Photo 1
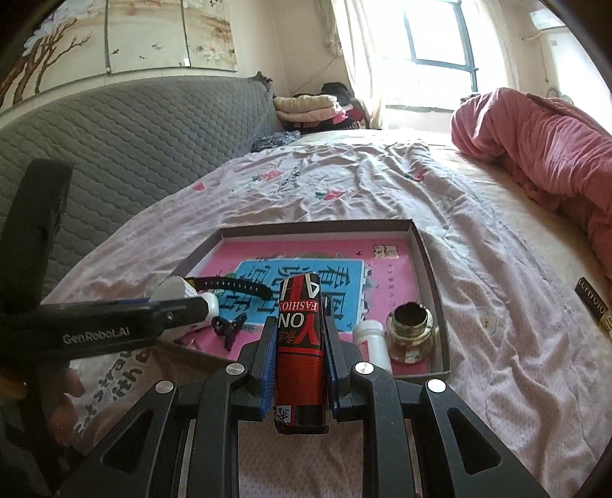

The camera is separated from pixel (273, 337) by 4 in.
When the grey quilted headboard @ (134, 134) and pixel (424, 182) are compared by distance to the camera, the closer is pixel (424, 182).
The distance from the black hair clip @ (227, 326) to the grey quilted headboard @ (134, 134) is 34 in.
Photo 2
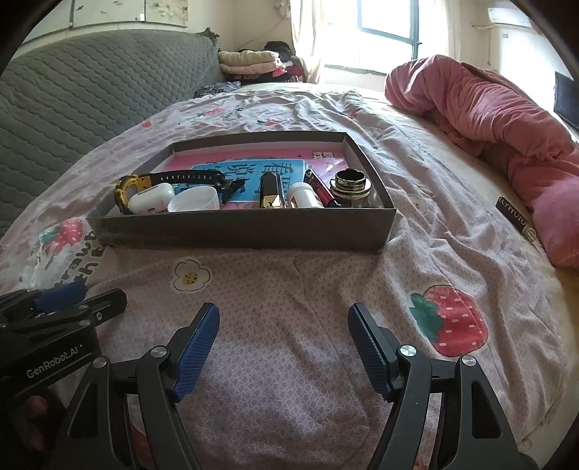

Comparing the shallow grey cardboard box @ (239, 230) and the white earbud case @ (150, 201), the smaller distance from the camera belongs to the shallow grey cardboard box.
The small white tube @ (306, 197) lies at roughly 7 in from the camera.
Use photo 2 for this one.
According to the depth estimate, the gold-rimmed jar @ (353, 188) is 7 in from the camera.
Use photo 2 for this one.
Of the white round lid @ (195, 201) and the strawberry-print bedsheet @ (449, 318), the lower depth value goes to the strawberry-print bedsheet.
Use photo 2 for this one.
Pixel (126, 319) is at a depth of 5 in.
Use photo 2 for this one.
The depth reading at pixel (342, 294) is 6 in.
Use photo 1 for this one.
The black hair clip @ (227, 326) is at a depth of 8 in.
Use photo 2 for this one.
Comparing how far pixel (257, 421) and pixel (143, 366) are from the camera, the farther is pixel (257, 421).
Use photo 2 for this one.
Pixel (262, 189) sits 8 in from the camera.
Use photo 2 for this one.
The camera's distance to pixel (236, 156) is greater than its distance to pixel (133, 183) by 4 in.
